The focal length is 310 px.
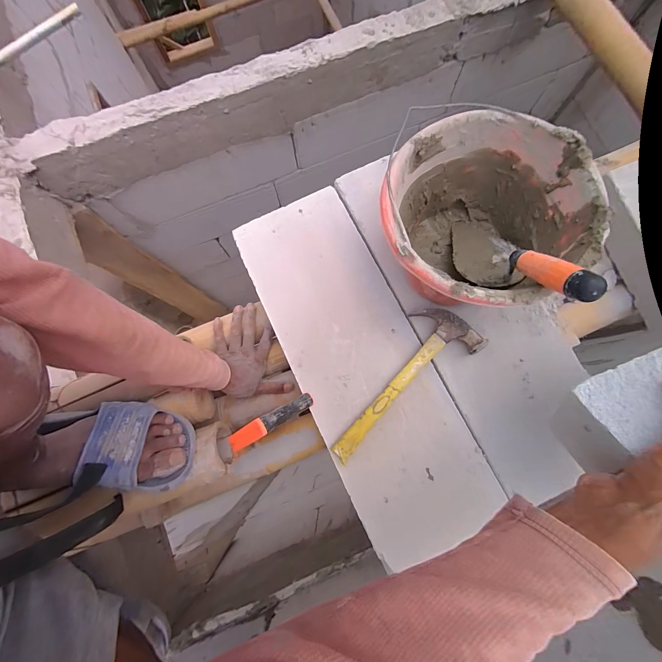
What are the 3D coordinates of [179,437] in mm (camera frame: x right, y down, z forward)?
(-215, 151, 435)

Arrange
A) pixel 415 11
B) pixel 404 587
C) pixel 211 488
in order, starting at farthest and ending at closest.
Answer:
pixel 211 488
pixel 415 11
pixel 404 587

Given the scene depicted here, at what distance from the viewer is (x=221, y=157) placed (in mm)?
923

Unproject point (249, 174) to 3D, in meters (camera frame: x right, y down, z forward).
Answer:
(-0.271, -0.520, 1.021)

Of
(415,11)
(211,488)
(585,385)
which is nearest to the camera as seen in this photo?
(585,385)

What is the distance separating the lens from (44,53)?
1106 mm

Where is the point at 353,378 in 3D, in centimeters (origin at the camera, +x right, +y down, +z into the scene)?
(3.4, 7.3, 47.6)

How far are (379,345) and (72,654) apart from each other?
0.47 metres

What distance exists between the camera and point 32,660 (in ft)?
0.90

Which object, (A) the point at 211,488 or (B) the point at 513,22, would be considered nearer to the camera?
(B) the point at 513,22

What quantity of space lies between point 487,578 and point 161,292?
1.51 metres

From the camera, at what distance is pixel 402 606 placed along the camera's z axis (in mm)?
220

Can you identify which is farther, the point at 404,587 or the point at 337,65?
the point at 337,65

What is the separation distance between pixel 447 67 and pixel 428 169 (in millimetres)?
851

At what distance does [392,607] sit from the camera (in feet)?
0.73

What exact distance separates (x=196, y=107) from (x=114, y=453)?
0.82m

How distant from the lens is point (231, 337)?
21.65 inches

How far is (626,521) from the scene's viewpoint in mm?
219

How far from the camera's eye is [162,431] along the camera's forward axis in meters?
0.43

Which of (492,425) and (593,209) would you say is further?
(492,425)

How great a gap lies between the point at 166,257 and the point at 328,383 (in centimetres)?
110.6

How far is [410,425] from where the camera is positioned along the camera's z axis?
1.506 ft

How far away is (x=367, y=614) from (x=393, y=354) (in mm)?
314
